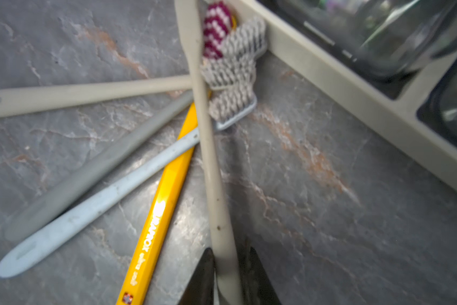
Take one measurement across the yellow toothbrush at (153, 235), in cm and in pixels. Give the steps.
True span ≈ 1.2 cm
Edges: (142, 231), (164, 239)
Span in pixels = √((164 - 142)² + (239 - 231)²) = 23 px
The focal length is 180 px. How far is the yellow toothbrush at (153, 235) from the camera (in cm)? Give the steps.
Distance = focal length · true span / span in pixels = 180 · 1.2 / 23 = 9.4 cm
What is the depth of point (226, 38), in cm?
8.6
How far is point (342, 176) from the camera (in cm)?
9.0
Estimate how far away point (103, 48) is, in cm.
10.5
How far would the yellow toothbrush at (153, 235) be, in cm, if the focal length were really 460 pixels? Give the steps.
Distance = focal length · true span / span in pixels = 460 · 1.2 / 23 = 24.0 cm
